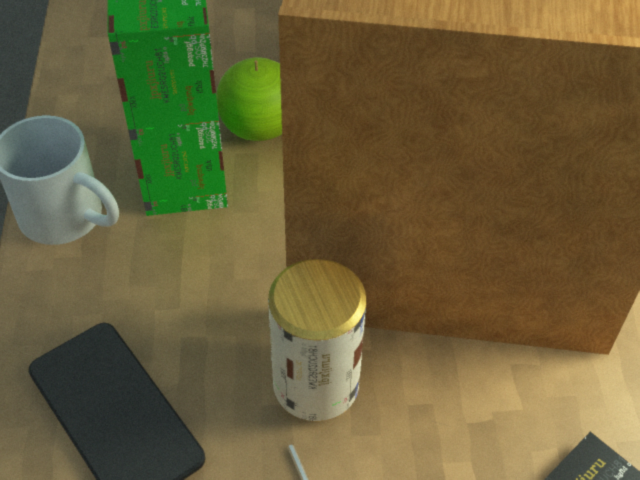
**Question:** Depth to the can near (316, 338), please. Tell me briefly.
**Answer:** It's 60.4 centimetres away.

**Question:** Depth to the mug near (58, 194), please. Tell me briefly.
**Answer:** It's 75.5 centimetres away.

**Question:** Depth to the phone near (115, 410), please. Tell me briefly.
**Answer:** It's 69.3 centimetres away.

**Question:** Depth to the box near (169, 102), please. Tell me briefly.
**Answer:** It's 72.1 centimetres away.

